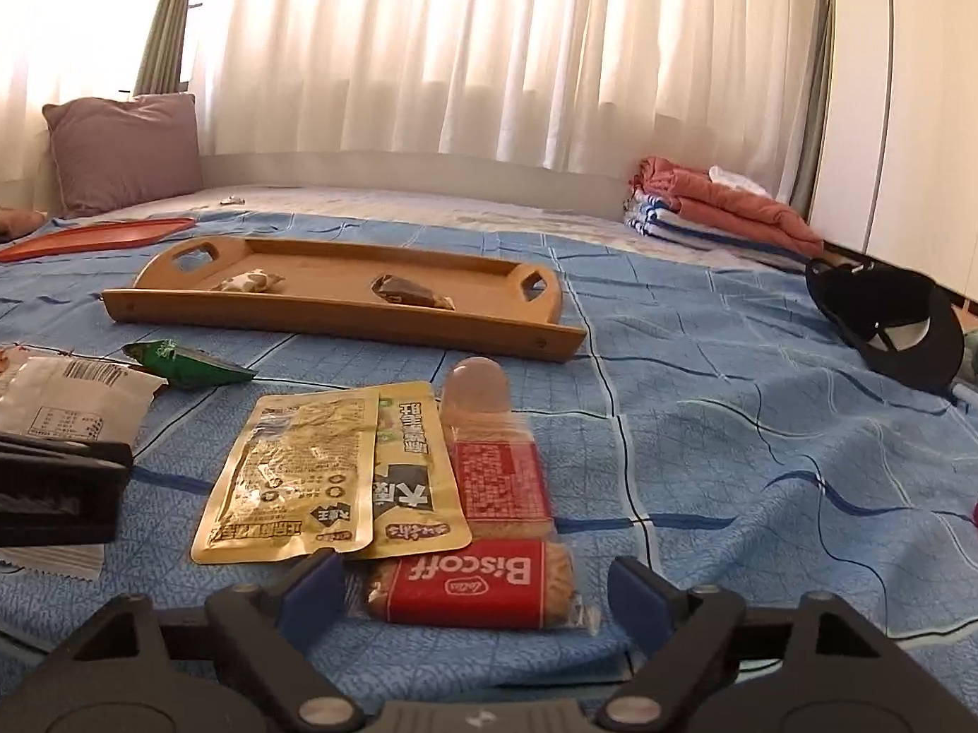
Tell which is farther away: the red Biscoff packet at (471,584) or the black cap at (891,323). The black cap
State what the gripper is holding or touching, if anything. Nothing clearly; a packet lies between its jaws
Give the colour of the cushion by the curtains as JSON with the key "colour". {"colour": "purple"}
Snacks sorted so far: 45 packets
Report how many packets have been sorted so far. 45 packets
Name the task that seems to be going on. Picking up snacks, perhaps to put on a tray
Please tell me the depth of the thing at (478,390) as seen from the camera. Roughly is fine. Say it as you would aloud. Ten inches
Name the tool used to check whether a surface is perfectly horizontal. A spirit level
